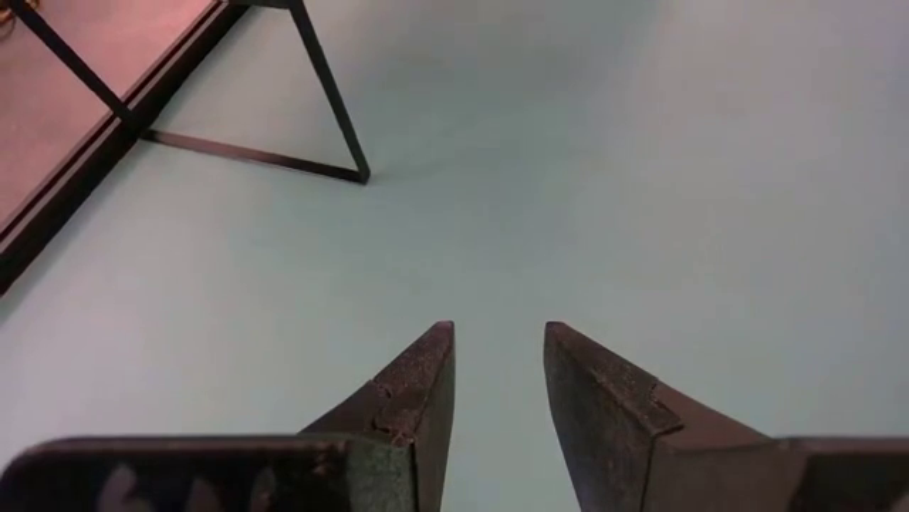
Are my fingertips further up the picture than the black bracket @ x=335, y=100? nope
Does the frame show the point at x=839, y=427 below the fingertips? yep
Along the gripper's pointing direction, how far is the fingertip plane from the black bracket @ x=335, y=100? 18.4 cm
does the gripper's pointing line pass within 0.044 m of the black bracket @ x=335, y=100 nope
